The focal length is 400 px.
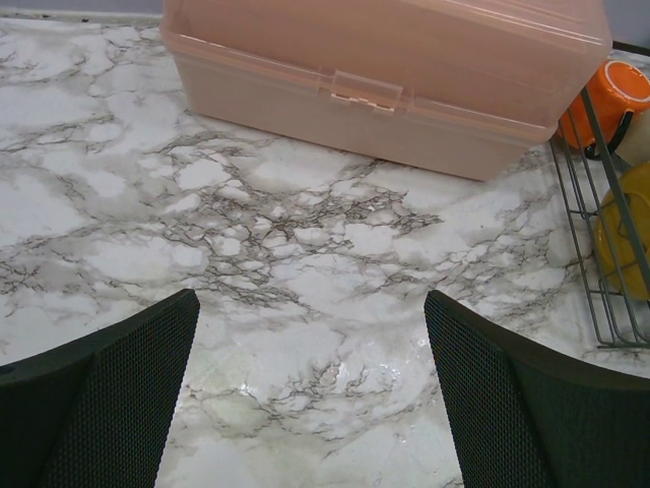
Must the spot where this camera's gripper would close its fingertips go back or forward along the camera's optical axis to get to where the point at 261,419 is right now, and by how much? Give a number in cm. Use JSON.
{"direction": "forward", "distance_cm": 21.3}

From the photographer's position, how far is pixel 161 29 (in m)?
0.382

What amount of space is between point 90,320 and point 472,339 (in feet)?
1.244

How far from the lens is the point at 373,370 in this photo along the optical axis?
398 mm

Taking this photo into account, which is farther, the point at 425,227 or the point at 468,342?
the point at 425,227

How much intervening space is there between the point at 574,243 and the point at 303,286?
359 mm

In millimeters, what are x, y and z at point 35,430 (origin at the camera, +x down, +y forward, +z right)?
(31, 68, -50)

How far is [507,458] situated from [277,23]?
15.05 inches

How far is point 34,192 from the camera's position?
416 mm

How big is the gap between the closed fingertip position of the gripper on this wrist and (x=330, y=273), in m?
0.285

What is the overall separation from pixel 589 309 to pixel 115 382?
1.732ft

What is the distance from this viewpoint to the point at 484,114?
409mm

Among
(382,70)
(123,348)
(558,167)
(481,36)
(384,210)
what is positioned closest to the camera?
(123,348)

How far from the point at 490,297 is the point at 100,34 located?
0.601 m

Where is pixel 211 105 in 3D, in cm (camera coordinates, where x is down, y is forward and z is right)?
(-16.9, 46.6, -13.7)

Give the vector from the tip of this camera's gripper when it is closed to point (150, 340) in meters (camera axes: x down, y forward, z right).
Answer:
(0.007, -0.039, -0.043)

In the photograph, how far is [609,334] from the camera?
46.3 centimetres

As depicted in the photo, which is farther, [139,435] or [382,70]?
[382,70]

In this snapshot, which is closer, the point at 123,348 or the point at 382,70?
the point at 123,348

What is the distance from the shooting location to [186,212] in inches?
17.16

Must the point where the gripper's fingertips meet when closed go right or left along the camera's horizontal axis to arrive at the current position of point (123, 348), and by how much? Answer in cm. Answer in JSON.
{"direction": "left", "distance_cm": 4.3}

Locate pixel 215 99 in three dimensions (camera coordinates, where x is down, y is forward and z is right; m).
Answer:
(-0.171, 0.452, -0.128)

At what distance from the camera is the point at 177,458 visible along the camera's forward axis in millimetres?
338

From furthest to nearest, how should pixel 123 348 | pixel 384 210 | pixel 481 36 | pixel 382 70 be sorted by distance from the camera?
pixel 384 210, pixel 382 70, pixel 481 36, pixel 123 348

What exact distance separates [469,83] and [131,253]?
1.241 ft

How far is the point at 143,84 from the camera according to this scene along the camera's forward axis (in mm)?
500

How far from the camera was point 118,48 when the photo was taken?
51.9 cm
